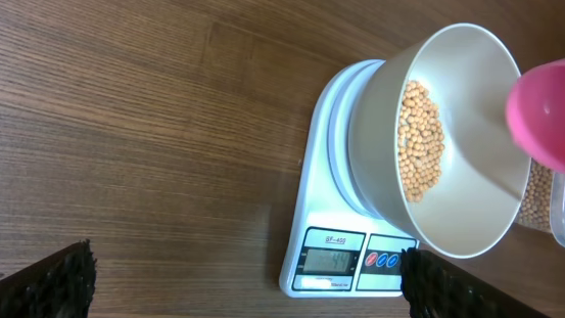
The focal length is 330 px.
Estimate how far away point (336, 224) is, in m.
0.282
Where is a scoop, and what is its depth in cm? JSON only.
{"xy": [545, 99], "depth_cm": 21.4}
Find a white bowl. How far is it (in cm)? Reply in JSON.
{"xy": [461, 62], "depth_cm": 27.1}
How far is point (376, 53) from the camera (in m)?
0.337
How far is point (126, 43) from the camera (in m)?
0.226
